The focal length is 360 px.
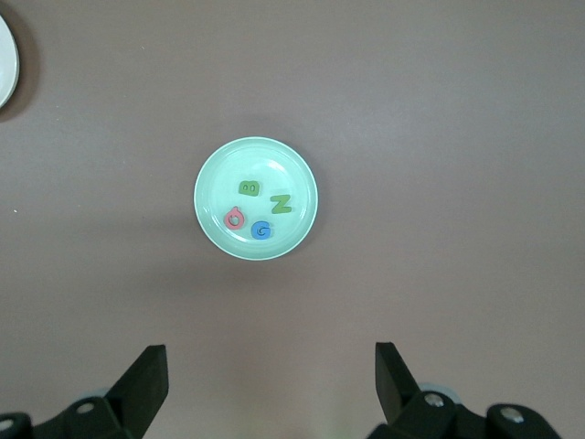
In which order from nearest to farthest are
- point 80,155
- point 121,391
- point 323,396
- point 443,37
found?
1. point 121,391
2. point 443,37
3. point 80,155
4. point 323,396

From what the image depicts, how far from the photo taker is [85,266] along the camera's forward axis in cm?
61.5

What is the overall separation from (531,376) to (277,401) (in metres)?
0.462

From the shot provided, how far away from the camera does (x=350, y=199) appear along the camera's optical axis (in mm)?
589

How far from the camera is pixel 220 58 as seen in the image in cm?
55.8

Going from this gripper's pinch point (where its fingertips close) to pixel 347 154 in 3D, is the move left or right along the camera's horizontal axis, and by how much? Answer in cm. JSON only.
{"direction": "right", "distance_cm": 9.8}

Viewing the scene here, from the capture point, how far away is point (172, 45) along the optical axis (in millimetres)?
556

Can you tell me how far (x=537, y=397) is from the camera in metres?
0.638

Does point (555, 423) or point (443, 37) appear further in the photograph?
point (555, 423)

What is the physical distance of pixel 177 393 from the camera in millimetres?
648

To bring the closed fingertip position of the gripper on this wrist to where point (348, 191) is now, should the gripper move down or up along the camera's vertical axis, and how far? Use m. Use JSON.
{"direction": "up", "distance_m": 0.108}

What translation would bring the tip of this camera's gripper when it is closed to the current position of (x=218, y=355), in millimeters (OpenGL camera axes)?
(-125, -182, -471)

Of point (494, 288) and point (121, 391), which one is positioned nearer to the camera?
point (121, 391)

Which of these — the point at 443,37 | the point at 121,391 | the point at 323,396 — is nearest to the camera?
the point at 121,391

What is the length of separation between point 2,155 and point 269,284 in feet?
1.634

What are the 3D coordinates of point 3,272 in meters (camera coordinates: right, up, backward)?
(-0.515, -0.090, -0.619)

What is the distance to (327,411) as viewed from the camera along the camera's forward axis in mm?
649

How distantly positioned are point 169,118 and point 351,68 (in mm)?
303

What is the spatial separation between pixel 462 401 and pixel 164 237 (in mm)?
611

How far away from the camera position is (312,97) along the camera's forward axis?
1.853ft

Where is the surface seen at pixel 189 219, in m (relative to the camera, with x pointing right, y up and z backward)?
(-0.177, 0.003, -0.598)

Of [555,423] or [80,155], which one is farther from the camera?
[555,423]

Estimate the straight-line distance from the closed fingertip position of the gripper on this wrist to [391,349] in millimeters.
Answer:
57

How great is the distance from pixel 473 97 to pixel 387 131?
14.7cm

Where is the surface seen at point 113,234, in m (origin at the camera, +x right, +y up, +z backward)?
(-0.311, -0.023, -0.605)

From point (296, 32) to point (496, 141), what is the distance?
365 millimetres

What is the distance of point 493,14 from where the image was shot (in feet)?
1.775
